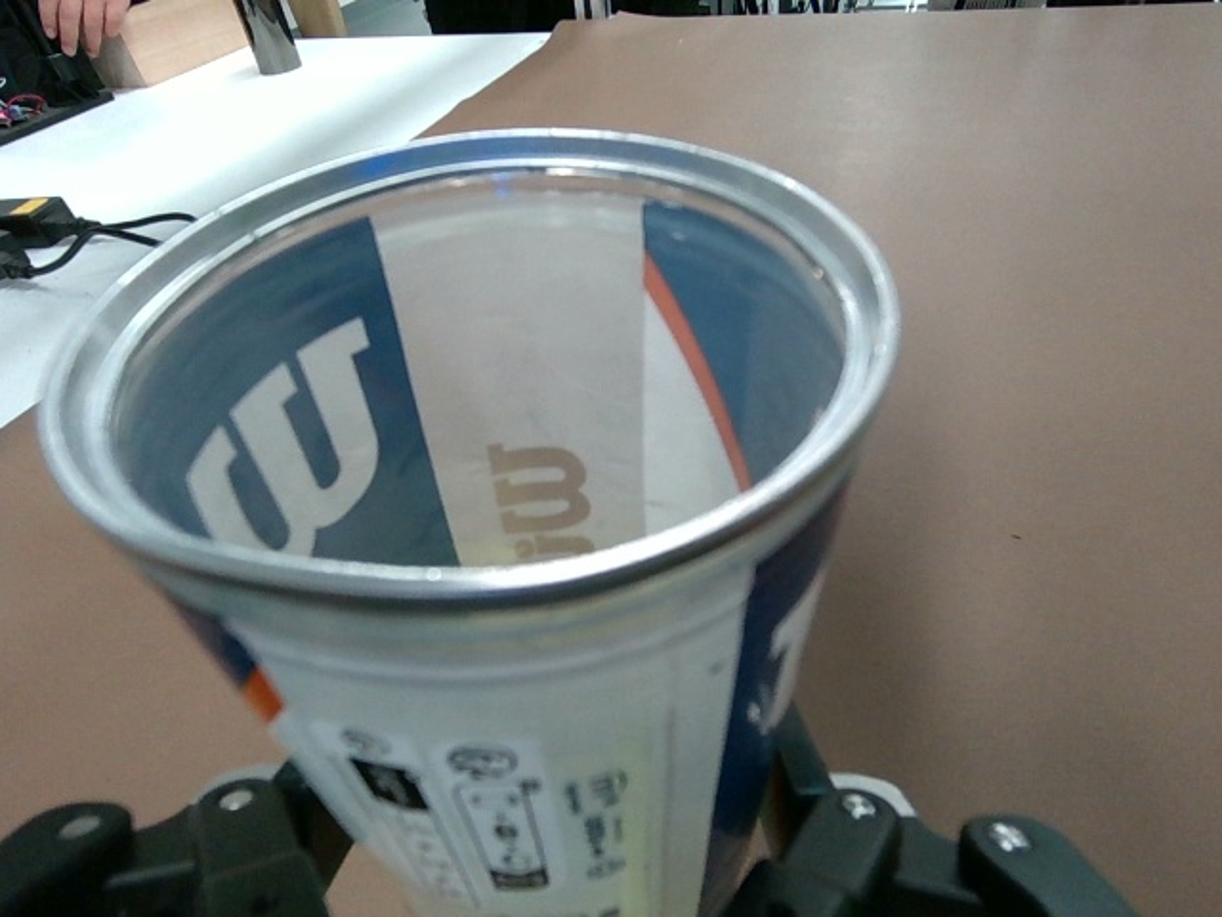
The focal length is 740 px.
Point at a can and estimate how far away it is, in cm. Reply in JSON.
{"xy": [472, 428], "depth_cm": 16.0}
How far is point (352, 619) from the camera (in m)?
0.068
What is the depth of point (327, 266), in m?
0.130
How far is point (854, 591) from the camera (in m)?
0.301
